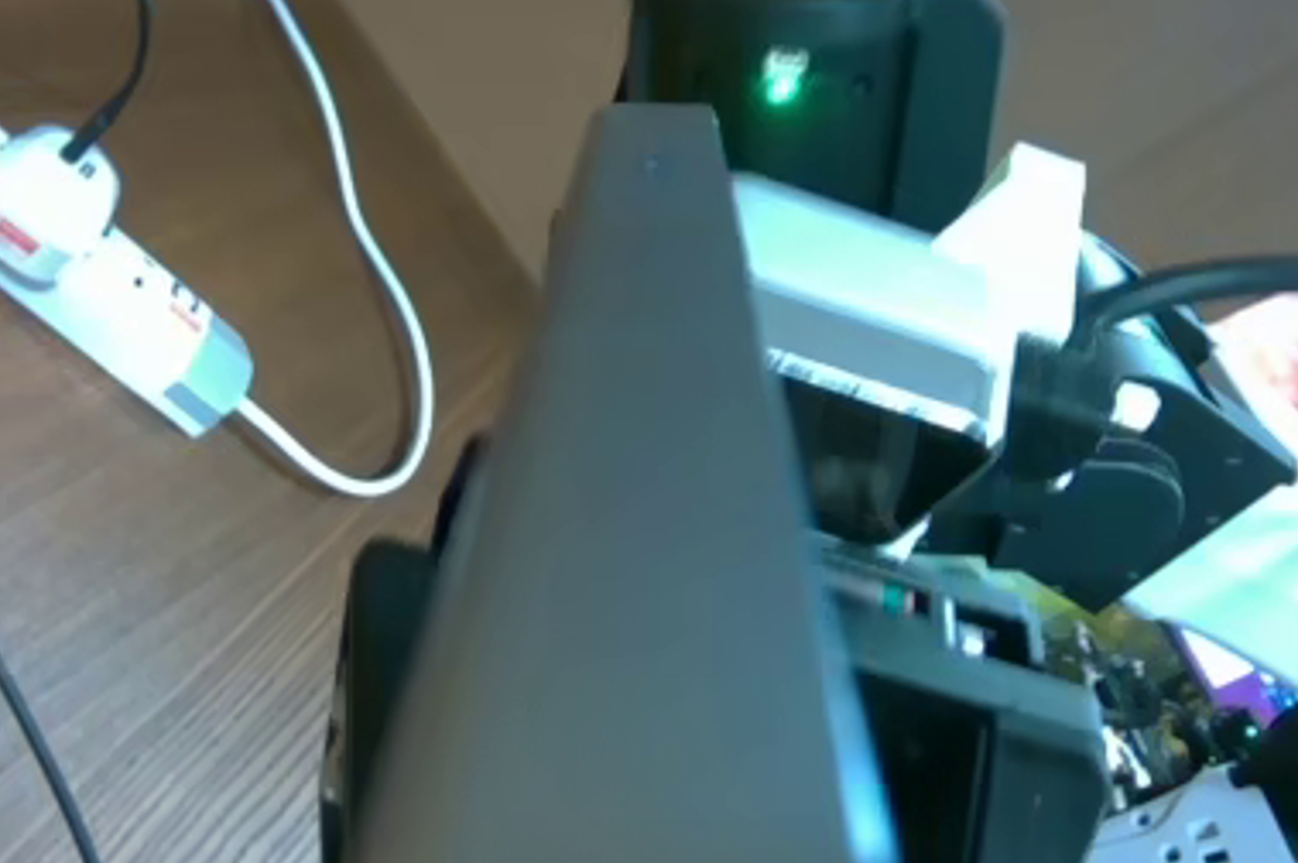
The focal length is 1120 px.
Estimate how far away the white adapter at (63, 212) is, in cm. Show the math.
Actual span ≈ 7.0 cm
Endpoints: (5, 288), (104, 161)
Apparent span = √((104 - 5)² + (288 - 161)²) = 161 px
Depth = focal length × actual span / apparent span = 1120 × 7.0 / 161 = 48.7 cm
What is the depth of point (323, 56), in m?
0.829
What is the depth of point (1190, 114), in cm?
76.4
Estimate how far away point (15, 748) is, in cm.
40.0
